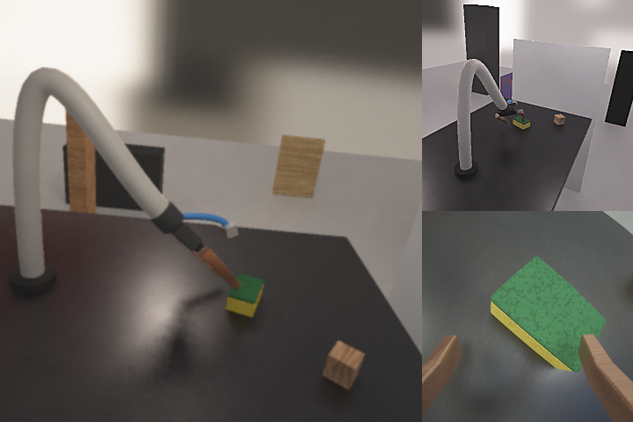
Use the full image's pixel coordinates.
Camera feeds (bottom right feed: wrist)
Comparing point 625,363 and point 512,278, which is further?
point 625,363

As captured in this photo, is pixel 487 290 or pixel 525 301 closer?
pixel 525 301

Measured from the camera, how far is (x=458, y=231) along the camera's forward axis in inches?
5.72

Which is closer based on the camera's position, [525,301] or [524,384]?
[525,301]

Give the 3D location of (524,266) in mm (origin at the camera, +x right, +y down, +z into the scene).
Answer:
(-2, -39, 110)

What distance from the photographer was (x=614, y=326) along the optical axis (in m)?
0.166

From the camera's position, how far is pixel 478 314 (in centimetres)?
12.9

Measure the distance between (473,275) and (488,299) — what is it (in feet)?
0.100

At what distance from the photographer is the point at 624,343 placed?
0.165 m

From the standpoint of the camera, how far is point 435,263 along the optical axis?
0.129m

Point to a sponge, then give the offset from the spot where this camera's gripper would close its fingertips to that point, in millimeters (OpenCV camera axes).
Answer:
(547, 314), offset (21, -21, 12)

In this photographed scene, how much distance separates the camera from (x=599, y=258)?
19.3cm

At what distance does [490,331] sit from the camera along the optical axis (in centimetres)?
12.8

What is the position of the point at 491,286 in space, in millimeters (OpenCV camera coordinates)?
(-36, -30, 139)

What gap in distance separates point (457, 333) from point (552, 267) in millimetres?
127

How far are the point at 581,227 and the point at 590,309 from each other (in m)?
0.174

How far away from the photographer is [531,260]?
0.372 ft

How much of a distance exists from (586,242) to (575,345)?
0.572 ft
